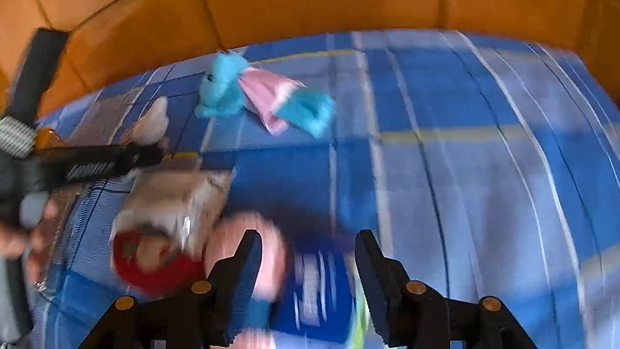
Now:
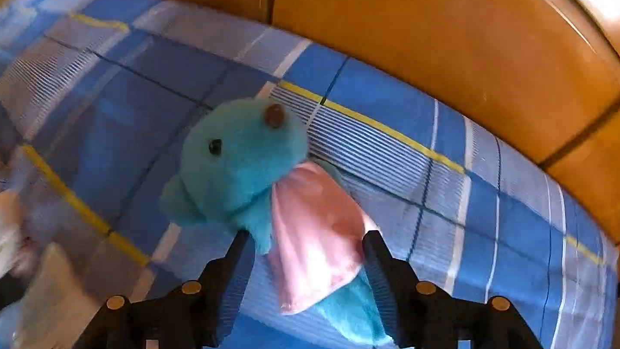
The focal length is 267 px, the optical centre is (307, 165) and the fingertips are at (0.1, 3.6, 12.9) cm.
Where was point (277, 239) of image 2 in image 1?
[249, 98]
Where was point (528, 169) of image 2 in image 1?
[420, 33]
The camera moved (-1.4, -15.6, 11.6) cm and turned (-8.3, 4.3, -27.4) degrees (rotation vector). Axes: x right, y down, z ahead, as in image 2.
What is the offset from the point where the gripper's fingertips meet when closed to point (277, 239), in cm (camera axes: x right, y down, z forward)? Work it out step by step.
Match in image 1: (249, 98)
Lens distortion: small
With the camera's turn undone = (249, 98) rotated by (8.3, -4.3, 27.4) degrees = (274, 29)
Disparity in y = 29 − 239 = -210 px
Pixels from centre = 29 − 165 = -136 px
Depth = (focal length × move down − pixels from centre × move ahead) ÷ disparity = (267 × (-15.6) − (-136) × 11.6) ÷ (-210) = (-4165.2 − (-1577.6)) ÷ (-210) = -2587.6 ÷ (-210) = 12.3 cm
Right of the camera = (x − centre x) × depth ÷ focal length = (277 − 307) × 12.3 ÷ 267 = -1.4 cm
Down from the camera = (y − centre y) × depth ÷ focal length = (239 − 165) × 12.3 ÷ 267 = 3.4 cm
From the fingertips = (right, down, depth) − fingertips = (-1.4, 3.4, 12.3) − (0.1, 3.6, 12.9) = (-1.5, -0.2, -0.6) cm
Would closing now pinch that exact spot? yes
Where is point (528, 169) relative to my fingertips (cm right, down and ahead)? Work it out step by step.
Match in image 1: (420, 33)
Lens distortion: too large to triangulate
Estimated depth ≈ 21.4 cm
Right of the camera ≈ 23.9 cm
Down from the camera ≈ 0.4 cm
From the fingertips = (right, down, depth) − fingertips = (23.9, 0.4, 21.4) − (0.1, 3.6, 12.9) = (23.8, -3.2, 8.5) cm
Would closing now pinch that exact spot? no
